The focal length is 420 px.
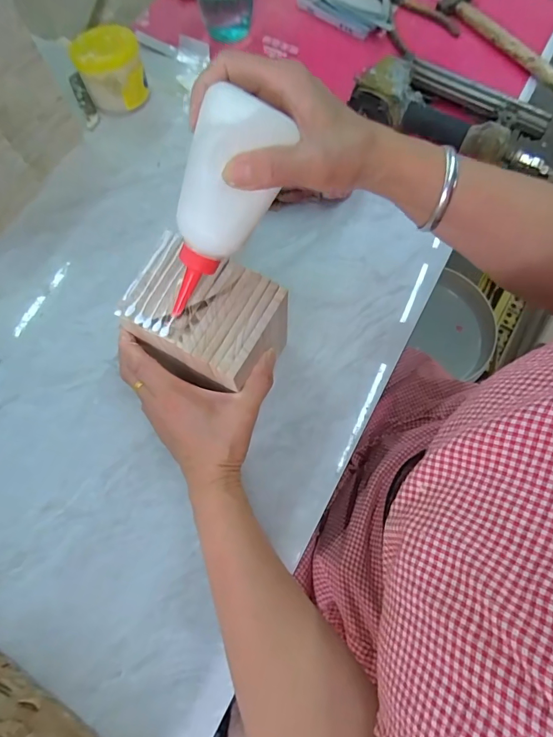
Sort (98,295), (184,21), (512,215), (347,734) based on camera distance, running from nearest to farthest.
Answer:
(347,734) → (512,215) → (98,295) → (184,21)

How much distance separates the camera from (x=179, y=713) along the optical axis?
339 millimetres

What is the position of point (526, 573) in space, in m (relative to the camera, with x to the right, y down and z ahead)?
(0.105, 0.086, 0.174)

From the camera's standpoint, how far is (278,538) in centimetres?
37.9

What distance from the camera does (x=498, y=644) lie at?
16.0cm

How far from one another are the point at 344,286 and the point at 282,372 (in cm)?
12.5

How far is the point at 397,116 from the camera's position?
0.502 meters

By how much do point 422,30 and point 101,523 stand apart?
80.3cm

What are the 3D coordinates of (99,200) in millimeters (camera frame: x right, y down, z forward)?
(-210, -200, 500)

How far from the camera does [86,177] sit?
508 millimetres

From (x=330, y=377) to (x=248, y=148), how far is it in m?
0.238

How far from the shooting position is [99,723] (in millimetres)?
338

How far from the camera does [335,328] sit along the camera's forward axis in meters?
0.454

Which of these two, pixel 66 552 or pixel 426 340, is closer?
pixel 66 552

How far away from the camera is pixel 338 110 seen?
0.271 metres

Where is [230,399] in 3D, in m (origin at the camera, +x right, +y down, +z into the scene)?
(-0.039, 0.026, 0.352)

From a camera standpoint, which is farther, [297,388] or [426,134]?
[426,134]

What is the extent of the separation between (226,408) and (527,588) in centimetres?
23.9

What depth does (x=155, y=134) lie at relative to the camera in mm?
538

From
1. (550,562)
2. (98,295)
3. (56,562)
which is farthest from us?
(98,295)

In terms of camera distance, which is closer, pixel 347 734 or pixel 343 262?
pixel 347 734

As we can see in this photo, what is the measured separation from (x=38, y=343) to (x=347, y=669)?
0.405 meters

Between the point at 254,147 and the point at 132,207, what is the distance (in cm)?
29.4
